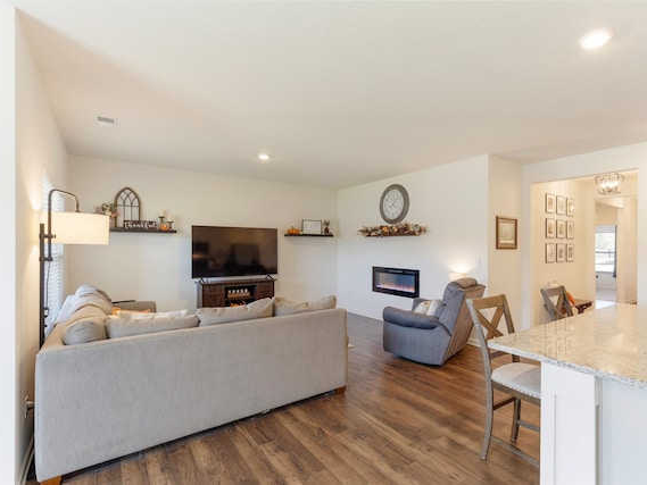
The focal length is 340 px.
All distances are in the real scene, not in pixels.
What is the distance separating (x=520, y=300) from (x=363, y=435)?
148 inches

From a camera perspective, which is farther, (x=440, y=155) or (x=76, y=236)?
(x=440, y=155)

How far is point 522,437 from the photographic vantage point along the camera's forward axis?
7.73ft

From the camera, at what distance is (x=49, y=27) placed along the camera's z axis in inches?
79.9

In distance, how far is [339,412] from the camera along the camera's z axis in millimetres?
2794

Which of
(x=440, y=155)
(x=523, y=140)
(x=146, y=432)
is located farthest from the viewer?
(x=440, y=155)

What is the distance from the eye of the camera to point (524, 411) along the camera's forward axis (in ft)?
8.94

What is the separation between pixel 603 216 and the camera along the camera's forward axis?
7919 millimetres

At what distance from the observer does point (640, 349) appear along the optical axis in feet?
4.85

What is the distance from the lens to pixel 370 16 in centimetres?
182

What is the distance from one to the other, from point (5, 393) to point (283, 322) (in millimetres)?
1637

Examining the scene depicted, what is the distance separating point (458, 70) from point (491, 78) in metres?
0.30

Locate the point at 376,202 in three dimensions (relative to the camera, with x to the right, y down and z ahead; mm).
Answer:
(1022, -755, 6408)

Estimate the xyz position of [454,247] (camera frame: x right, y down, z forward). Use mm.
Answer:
(1954, 66, 4988)

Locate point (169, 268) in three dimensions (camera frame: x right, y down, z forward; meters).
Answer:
(-2.46, 0.42, 5.60)

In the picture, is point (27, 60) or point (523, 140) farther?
point (523, 140)

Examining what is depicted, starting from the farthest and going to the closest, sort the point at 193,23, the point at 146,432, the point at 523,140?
the point at 523,140 → the point at 146,432 → the point at 193,23

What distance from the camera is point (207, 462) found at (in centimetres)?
220

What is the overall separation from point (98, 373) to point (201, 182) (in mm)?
4222

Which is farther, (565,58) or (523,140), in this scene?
(523,140)

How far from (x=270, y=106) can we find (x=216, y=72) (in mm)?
638

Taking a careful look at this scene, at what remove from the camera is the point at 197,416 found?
8.02 ft

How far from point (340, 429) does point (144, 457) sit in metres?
1.32
